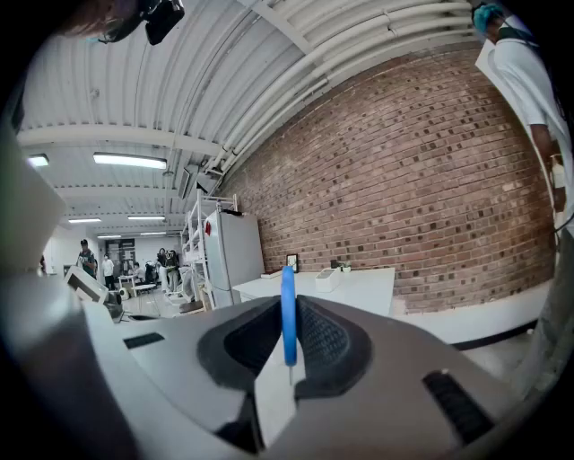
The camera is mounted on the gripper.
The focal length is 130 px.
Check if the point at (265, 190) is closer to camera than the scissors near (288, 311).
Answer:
No.
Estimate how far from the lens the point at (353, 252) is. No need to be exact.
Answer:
103 centimetres.
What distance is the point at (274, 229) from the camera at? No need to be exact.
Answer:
166 centimetres.
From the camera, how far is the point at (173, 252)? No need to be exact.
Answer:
381 centimetres.
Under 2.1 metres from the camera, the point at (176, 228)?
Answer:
No.
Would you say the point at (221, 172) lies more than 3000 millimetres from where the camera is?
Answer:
No.
